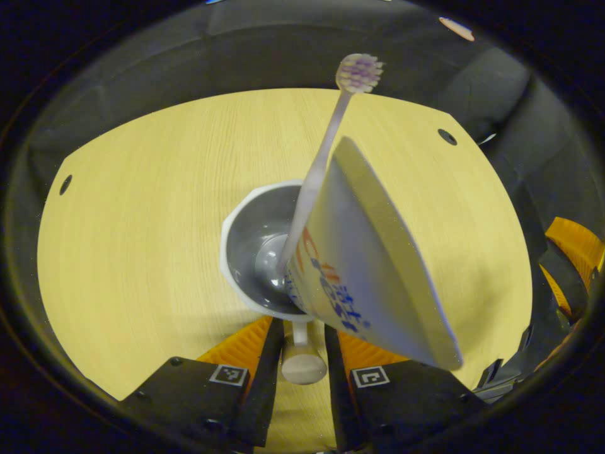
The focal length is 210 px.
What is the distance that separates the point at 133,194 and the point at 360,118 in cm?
40.3

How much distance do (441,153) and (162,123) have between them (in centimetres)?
54.9

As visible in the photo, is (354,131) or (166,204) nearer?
(166,204)

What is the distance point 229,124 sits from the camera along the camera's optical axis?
0.270 meters

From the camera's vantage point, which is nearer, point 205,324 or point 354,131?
point 205,324

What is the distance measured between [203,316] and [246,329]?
0.083 m

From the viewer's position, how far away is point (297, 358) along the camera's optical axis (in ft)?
0.319

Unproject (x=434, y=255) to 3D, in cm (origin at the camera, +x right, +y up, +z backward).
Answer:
(17.2, -4.2, -21.8)

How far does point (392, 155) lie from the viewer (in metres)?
0.280

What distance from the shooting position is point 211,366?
0.065m

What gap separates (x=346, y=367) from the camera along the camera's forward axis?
72 mm

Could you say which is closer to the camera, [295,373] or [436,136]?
[295,373]

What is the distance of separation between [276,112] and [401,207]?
0.267m

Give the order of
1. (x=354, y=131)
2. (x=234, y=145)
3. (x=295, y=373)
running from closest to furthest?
1. (x=295, y=373)
2. (x=234, y=145)
3. (x=354, y=131)

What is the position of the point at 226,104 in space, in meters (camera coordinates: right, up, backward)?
(-0.143, 0.261, -0.292)

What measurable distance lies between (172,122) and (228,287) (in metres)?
0.343

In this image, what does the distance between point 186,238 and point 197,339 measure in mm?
128

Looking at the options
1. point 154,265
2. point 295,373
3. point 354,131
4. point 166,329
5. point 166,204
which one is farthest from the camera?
point 354,131

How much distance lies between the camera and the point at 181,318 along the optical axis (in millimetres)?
163

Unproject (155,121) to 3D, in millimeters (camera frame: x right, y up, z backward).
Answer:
(-294, 242, -266)

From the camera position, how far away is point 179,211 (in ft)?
0.690

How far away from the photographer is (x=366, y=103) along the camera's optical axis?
0.340 meters

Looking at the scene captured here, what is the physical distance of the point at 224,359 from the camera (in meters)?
0.077
